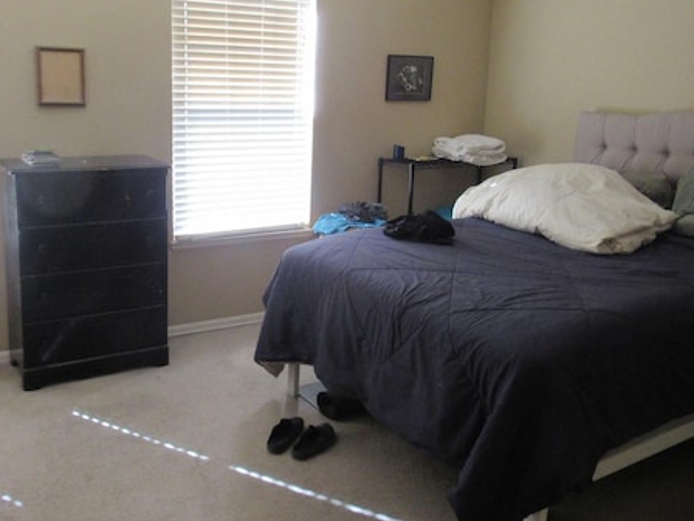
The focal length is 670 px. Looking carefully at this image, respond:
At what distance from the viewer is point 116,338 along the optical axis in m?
3.26

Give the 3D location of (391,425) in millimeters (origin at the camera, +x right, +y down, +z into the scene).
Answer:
(145, 552, 2281)

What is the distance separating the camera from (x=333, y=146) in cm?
416

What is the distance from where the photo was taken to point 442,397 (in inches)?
82.3

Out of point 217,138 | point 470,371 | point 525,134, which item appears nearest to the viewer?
point 470,371

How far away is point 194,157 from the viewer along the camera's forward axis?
3.73 metres

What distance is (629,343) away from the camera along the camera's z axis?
2082 millimetres

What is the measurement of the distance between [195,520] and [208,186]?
2048 mm

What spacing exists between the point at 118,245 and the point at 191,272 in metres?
0.71

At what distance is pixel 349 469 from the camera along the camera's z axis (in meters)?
2.60

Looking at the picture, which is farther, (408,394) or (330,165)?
(330,165)

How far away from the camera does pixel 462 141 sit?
4.35 metres

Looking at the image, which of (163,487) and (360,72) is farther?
(360,72)

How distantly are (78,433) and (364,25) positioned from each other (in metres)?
2.83

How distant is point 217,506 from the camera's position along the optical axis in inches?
91.4

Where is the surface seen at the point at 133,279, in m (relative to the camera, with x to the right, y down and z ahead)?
(-1.05, 0.10, 3.24)

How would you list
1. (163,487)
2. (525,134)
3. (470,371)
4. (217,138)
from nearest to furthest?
(470,371)
(163,487)
(217,138)
(525,134)

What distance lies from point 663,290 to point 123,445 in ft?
6.89

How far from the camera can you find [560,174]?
3362 mm

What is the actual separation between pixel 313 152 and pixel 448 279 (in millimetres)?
1908

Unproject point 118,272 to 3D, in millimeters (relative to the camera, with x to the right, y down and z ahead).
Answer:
(-1114, 56, 3193)

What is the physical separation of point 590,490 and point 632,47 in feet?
8.23
